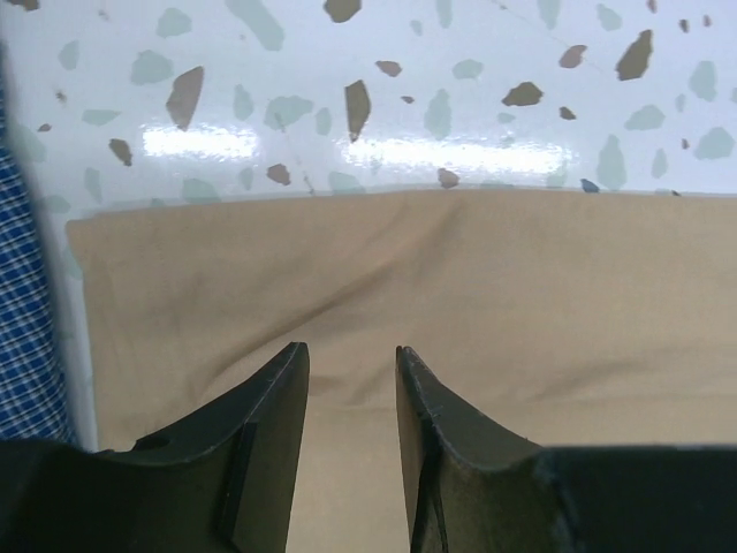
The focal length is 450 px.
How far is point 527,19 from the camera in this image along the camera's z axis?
20.2cm

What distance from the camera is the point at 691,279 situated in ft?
0.784

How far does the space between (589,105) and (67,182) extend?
24.1cm

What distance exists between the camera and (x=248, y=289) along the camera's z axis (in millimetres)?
211

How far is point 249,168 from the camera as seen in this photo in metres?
0.201

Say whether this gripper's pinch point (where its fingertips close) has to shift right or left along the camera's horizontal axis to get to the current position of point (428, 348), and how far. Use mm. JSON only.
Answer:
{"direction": "right", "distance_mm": 35}

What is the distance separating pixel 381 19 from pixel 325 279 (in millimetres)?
119

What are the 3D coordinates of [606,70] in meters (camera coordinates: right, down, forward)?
(0.110, -0.100, 0.211)

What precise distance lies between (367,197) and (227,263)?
72 millimetres

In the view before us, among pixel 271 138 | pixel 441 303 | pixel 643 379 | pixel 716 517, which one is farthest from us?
pixel 643 379

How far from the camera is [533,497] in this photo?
0.035 meters

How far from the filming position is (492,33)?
20.2cm

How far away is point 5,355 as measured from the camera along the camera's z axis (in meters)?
0.181

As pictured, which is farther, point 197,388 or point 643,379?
point 643,379

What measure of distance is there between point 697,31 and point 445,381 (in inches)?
8.25

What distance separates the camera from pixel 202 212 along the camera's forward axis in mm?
202

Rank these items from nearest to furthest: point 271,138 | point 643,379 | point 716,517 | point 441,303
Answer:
point 716,517, point 271,138, point 441,303, point 643,379

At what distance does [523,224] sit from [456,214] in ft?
0.113

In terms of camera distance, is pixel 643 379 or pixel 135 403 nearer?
pixel 135 403

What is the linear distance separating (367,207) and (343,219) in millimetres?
13

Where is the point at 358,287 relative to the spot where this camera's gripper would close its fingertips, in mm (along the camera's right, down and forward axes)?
(0, -21, 70)

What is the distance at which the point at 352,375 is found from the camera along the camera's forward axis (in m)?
0.227

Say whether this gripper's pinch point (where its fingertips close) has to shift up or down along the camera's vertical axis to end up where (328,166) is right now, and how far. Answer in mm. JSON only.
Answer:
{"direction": "up", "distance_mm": 76}

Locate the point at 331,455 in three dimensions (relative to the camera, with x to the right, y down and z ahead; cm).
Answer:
(-2.4, 9.2, 23.5)

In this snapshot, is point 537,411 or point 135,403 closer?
point 135,403

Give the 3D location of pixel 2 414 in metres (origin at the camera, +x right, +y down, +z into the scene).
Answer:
(-0.151, 0.054, 0.180)

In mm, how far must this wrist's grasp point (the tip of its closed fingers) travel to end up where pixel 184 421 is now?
70
